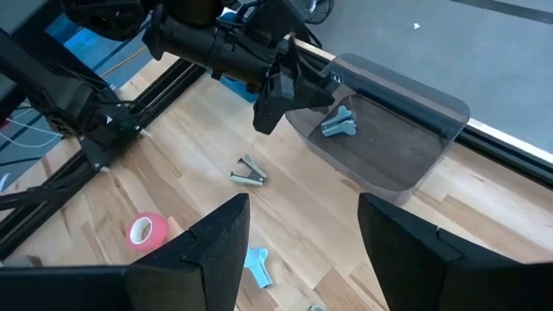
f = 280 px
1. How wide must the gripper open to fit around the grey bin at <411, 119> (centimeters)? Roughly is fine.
18 centimeters
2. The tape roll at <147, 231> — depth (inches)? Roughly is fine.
18 inches
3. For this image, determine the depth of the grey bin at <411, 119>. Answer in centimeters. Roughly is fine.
41 centimeters
